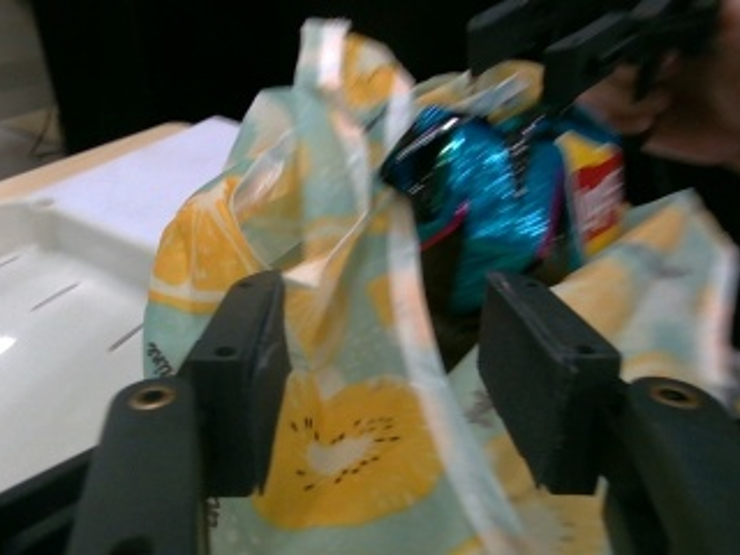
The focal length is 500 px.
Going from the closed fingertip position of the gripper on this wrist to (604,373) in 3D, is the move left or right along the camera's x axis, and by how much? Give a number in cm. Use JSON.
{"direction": "right", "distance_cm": 3.0}

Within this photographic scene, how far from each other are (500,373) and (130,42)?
1.476 meters

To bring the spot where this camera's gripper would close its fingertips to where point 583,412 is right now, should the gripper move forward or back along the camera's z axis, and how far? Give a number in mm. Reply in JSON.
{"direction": "back", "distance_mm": 43}

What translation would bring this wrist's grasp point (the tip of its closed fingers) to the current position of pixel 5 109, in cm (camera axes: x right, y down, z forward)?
(-114.6, -53.5, 137.6)

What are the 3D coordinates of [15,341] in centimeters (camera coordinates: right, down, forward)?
(-20.7, 3.7, 27.8)

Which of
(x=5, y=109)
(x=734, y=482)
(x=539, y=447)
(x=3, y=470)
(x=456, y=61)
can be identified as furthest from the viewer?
(x=5, y=109)

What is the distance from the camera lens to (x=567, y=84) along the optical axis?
19.4cm

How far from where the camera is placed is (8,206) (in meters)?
0.326

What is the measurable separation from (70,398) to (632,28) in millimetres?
314

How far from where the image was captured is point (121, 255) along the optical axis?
12.84 inches

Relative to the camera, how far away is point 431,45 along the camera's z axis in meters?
1.076

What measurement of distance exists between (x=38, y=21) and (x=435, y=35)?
0.899m

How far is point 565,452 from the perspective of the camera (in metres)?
0.073

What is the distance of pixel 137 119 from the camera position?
1389 mm

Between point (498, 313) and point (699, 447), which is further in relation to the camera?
point (498, 313)

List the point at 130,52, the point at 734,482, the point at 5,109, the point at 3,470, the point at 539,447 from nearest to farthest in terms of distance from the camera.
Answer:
the point at 734,482
the point at 539,447
the point at 3,470
the point at 130,52
the point at 5,109

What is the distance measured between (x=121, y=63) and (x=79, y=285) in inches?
47.91

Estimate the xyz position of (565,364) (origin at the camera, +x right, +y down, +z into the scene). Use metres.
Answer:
(0.026, 0.012, 0.070)

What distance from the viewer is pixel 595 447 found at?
0.073 m

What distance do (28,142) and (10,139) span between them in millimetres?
70

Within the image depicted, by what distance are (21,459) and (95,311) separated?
10.7cm

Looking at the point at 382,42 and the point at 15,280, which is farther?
the point at 382,42

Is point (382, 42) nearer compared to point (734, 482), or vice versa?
point (734, 482)

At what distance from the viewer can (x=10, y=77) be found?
1470 mm

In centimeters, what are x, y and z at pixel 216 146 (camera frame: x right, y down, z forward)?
(-17.0, -14.5, 54.4)

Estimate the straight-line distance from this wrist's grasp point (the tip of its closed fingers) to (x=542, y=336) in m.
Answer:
0.044

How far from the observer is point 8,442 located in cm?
23.0
